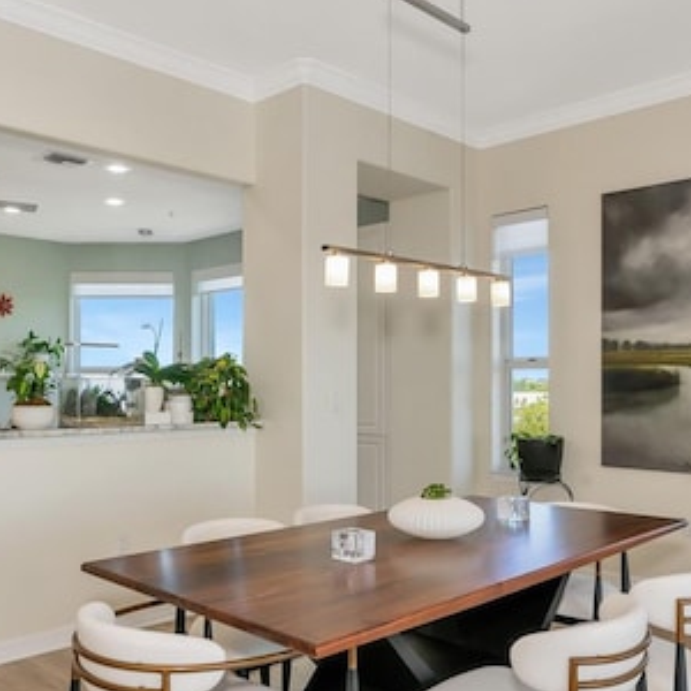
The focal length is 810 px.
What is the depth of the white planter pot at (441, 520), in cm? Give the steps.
Opposite edges: (386, 519), (485, 517)
Actual size: about 32.5 cm
Size in pixels = sqrt((485 - 386)^2 + (519 - 517)^2) = 99 px
Depth = focal length * actual size / size in pixels = 810 * 32.5 / 99 = 265.9 cm
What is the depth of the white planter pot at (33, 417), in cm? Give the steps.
Opposite edges: (11, 417), (56, 417)
Actual size: about 22.5 cm
Size in pixels = 56 - 11 = 45 px
Depth = focal length * actual size / size in pixels = 810 * 22.5 / 45 = 405.0 cm
